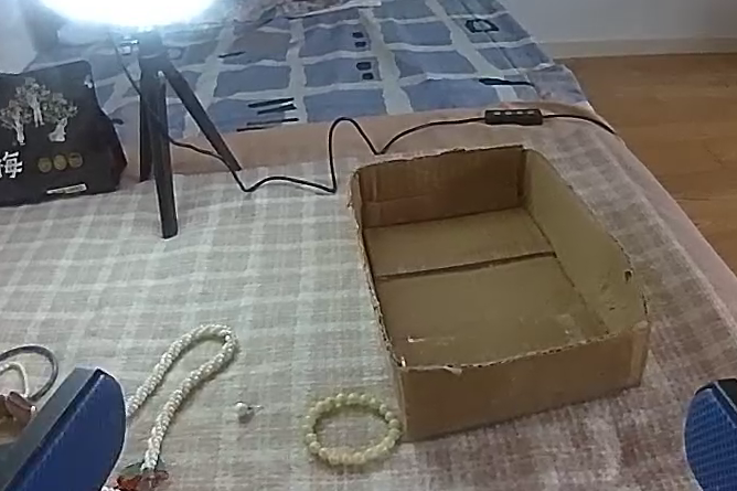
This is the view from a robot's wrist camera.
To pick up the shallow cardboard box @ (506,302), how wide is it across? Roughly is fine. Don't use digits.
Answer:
one hundred ninety millimetres
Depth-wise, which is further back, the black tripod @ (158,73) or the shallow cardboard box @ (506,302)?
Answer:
the black tripod
